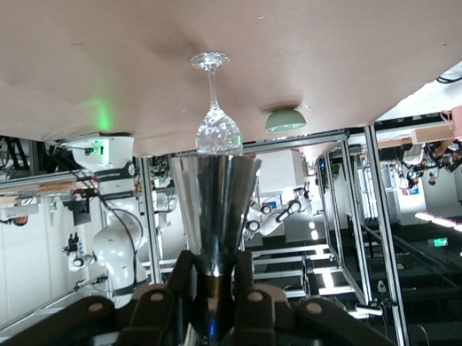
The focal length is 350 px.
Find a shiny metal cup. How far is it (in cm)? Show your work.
Position in the image: (214, 184)
Opposite edges: (215, 155), (215, 276)
Size in the image = 276 - 155 = 121 px
Physical size ≈ 4.8 cm
Depth = focal length · physical size / size in the image = 350 · 4.8 / 121 = 13.9 cm
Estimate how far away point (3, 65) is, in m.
0.49
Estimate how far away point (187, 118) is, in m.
1.03
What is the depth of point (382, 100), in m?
1.16
